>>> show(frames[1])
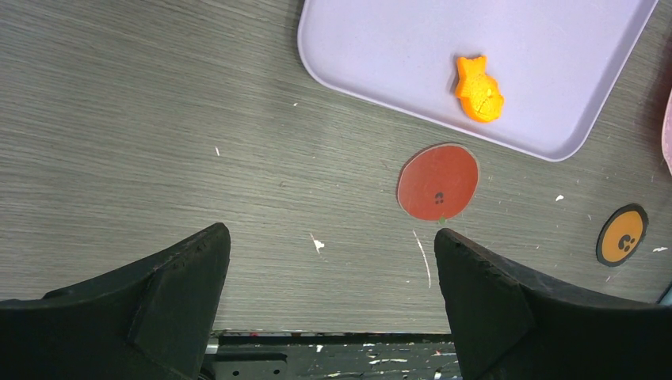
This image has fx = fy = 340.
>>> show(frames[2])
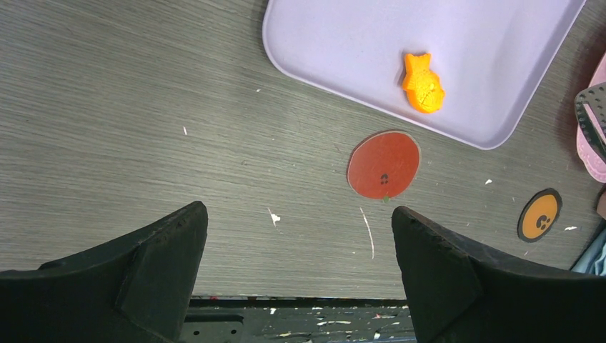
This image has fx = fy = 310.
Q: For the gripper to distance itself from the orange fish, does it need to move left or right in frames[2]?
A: left
